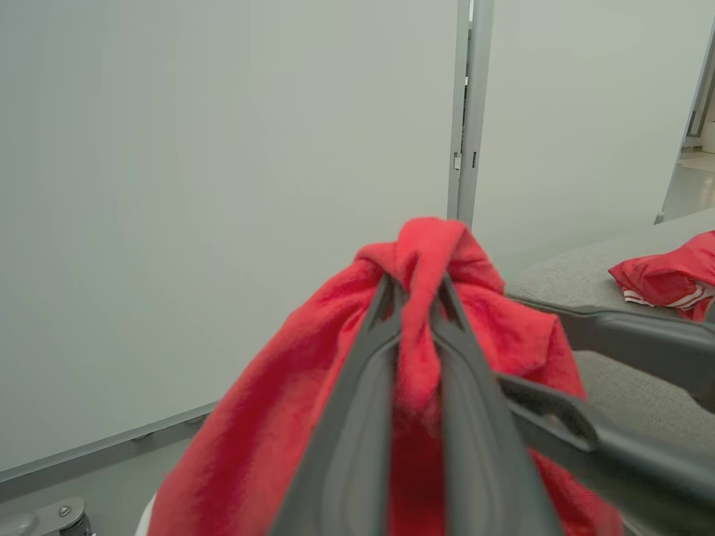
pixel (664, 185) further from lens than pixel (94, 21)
Yes
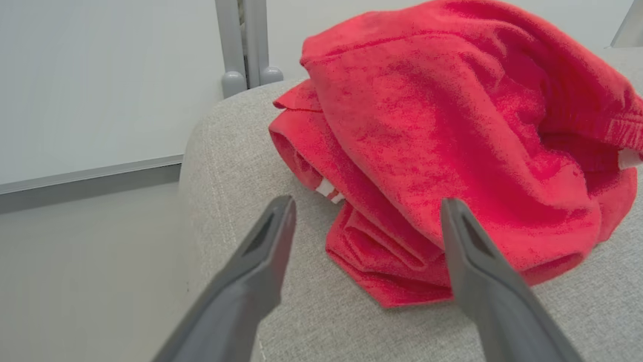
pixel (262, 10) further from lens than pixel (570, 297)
Yes
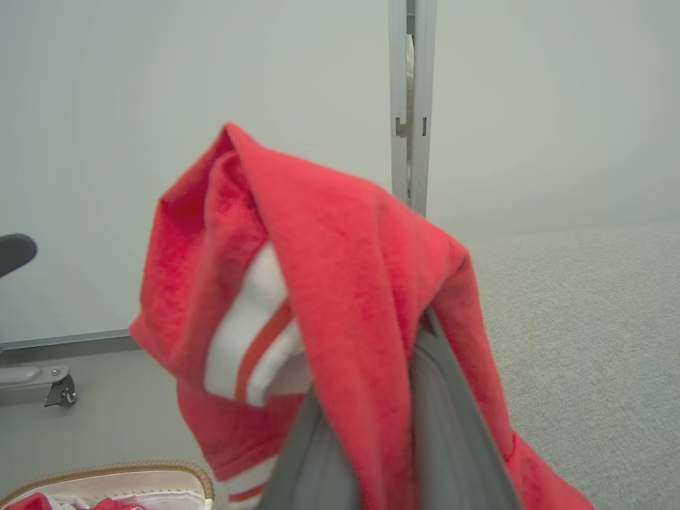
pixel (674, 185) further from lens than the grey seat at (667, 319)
Yes
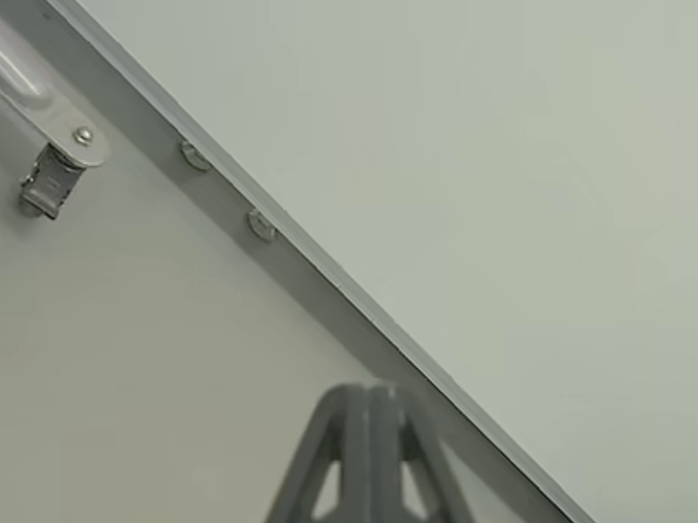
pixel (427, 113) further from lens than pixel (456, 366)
No
